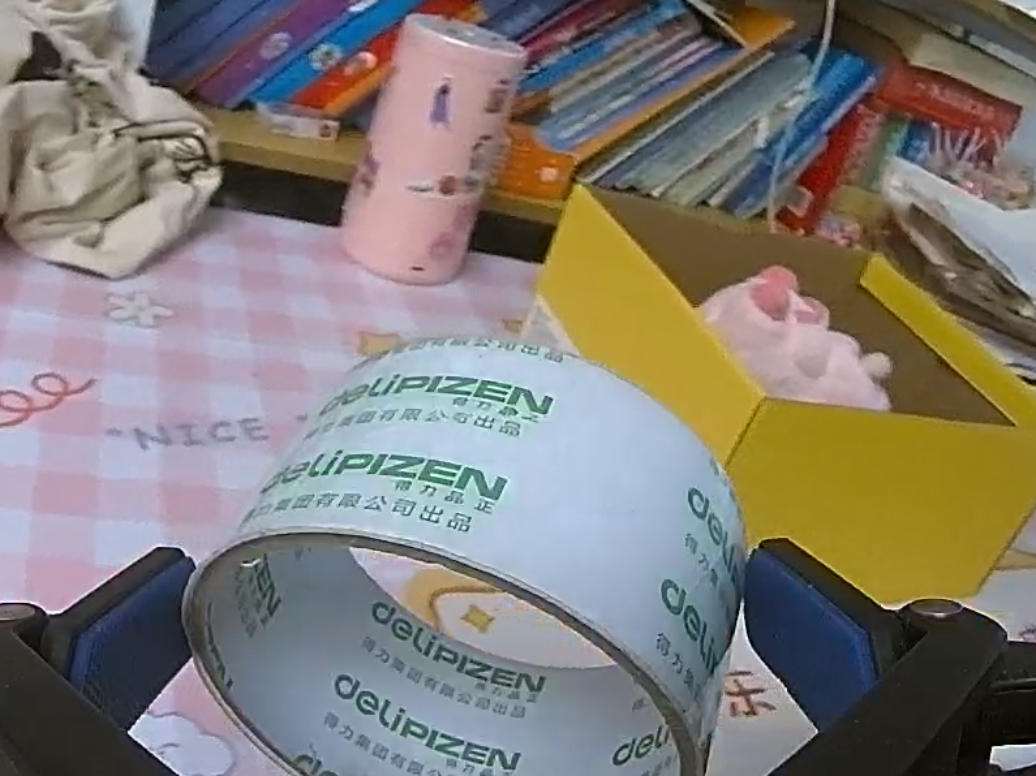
1. To help a person at the camera spot the pink plush toy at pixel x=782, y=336, should I tell them it's right or left of the pink tumbler?
right
2. Tapping the pink plush toy on its right edge sends it which way, toward the centre or away from the centre of the image?
toward the centre
